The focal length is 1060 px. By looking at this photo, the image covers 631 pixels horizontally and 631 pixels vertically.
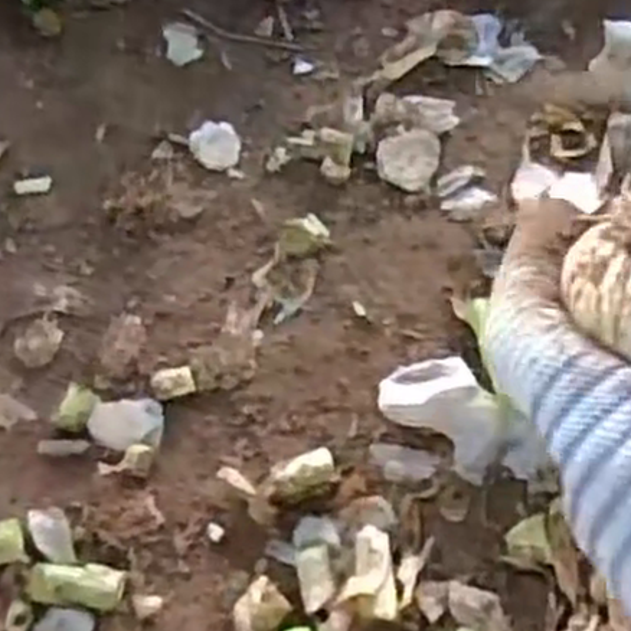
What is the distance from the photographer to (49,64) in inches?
21.88

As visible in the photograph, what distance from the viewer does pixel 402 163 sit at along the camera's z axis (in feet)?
1.714

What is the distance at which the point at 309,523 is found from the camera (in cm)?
49.8

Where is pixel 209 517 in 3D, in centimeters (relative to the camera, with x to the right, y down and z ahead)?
(-4.7, 9.1, 50.2)

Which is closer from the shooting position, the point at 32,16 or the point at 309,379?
the point at 309,379

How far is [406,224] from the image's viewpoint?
521mm

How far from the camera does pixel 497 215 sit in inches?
20.30

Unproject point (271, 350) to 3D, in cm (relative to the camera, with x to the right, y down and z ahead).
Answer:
(-2.0, 1.6, 51.3)

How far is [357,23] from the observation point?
0.553 meters

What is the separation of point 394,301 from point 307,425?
7.1 cm

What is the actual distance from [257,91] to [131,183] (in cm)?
8.0

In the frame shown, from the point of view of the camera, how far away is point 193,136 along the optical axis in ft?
1.779

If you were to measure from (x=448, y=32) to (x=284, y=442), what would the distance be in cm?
22.3

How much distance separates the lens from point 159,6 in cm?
56.4

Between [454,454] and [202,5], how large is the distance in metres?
0.273

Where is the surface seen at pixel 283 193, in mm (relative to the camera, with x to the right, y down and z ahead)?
(-16, -62, 531)

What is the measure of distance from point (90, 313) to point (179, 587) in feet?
0.445

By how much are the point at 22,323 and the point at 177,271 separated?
0.078 m

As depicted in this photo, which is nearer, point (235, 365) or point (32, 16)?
point (235, 365)

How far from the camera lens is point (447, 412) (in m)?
0.474
